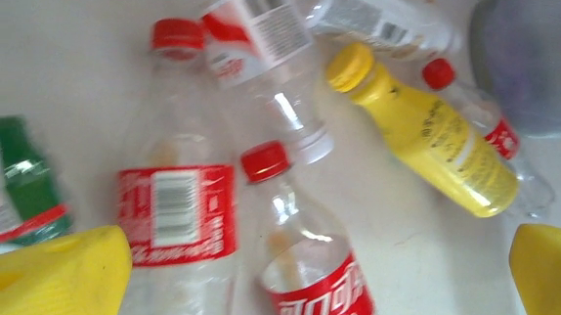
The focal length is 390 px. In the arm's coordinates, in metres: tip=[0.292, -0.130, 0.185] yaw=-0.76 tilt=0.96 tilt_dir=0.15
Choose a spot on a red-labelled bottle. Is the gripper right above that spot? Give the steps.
Red-labelled bottle: pixel (311, 278)
Spot straight below the gripper: (162, 226)
Gap right in the image ≈ 0.090 m
Gap up in the image ≈ -0.033 m
Image right, in the arm's axes = (cos(yaw), sin(yaw)) = (cos(-0.76), sin(-0.76)) = (0.725, -0.689)
Image up, in the arm's axes = (-sin(yaw), cos(yaw)) = (0.689, 0.725)
Move = gap right × image right + gap up × image up = 0.090 × (0.725, -0.689) + (-0.033) × (0.689, 0.725) = (0.043, -0.086) m
Target = tip + move = (0.292, -0.130) + (0.043, -0.086) = (0.335, -0.216) m
Length of the move = √(0.043² + (-0.086)²) = 0.096 m
Lined up (within 0.02 m)? 0.096 ≥ 0.02, so no
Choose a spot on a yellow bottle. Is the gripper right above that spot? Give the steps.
Yellow bottle: pixel (426, 134)
Spot straight below the gripper: (162, 226)
Gap right in the image ≈ 0.210 m
Gap up in the image ≈ 0.064 m
Image right, in the arm's axes = (cos(yaw), sin(yaw)) = (cos(-0.76), sin(-0.76)) = (0.725, -0.689)
Image up, in the arm's axes = (-sin(yaw), cos(yaw)) = (0.689, 0.725)
Move = gap right × image right + gap up × image up = 0.210 × (0.725, -0.689) + 0.064 × (0.689, 0.725) = (0.196, -0.098) m
Target = tip + move = (0.292, -0.130) + (0.196, -0.098) = (0.488, -0.228) m
Length of the move = √(0.196² + (-0.098)²) = 0.219 m
Lined up (within 0.02 m)? 0.219 ≥ 0.02, so no
